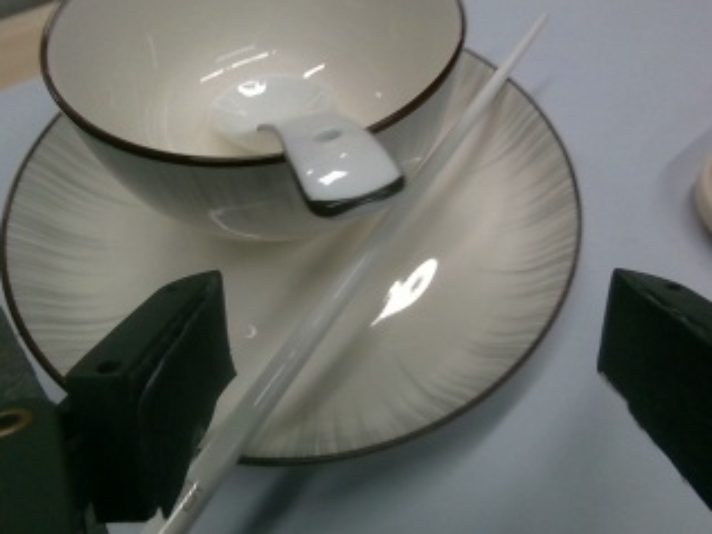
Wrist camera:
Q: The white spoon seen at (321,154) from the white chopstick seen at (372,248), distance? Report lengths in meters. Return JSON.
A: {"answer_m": 0.075}
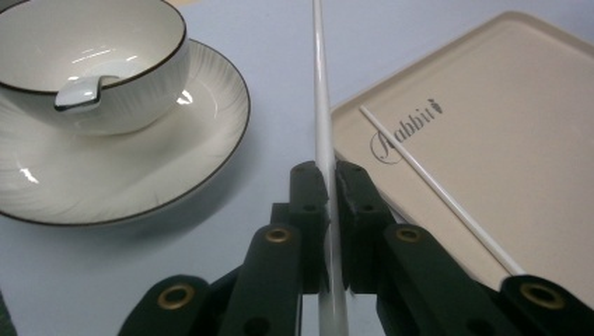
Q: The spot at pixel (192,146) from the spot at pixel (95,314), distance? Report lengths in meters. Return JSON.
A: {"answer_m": 0.120}
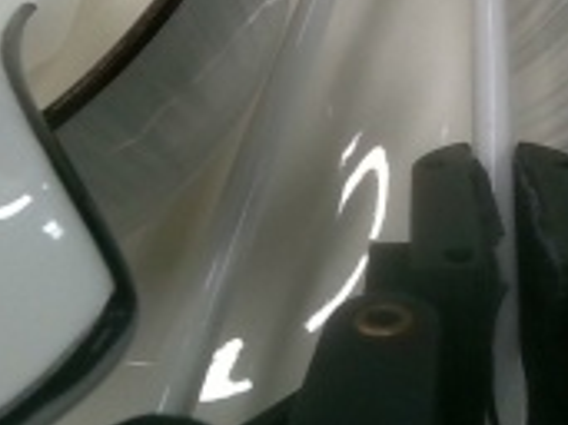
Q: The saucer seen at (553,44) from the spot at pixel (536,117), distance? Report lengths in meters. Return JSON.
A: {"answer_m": 0.017}
